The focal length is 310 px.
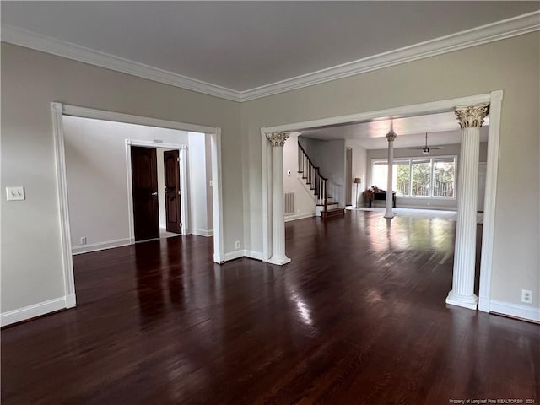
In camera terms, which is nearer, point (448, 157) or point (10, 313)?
point (10, 313)

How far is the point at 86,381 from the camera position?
212cm

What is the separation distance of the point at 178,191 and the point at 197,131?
3.37 metres

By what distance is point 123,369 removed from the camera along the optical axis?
2252 mm

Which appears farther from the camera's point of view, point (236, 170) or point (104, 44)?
point (236, 170)

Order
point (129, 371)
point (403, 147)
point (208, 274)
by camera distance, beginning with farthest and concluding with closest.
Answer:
1. point (403, 147)
2. point (208, 274)
3. point (129, 371)

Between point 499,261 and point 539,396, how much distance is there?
1351 mm

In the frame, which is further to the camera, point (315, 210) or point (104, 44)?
point (315, 210)

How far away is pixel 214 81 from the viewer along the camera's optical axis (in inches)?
169

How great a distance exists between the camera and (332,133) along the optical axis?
32.3 feet

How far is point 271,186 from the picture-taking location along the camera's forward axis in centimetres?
486

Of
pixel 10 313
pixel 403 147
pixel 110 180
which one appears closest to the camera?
pixel 10 313

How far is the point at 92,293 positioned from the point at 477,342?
4.05m

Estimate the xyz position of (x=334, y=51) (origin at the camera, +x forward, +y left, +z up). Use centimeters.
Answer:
(331, -70, 164)

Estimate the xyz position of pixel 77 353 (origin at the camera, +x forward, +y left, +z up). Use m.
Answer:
(2.46, 1.55, -1.21)

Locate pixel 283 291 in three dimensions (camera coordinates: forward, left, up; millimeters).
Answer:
(3719, -169, -1079)

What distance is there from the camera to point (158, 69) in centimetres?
379

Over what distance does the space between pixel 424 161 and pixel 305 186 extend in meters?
6.12

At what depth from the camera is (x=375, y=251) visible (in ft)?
18.2

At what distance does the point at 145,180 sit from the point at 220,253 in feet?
10.1

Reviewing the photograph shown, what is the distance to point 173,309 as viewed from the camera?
3.26 m

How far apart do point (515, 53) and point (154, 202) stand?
21.7 feet

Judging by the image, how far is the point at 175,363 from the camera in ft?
7.58
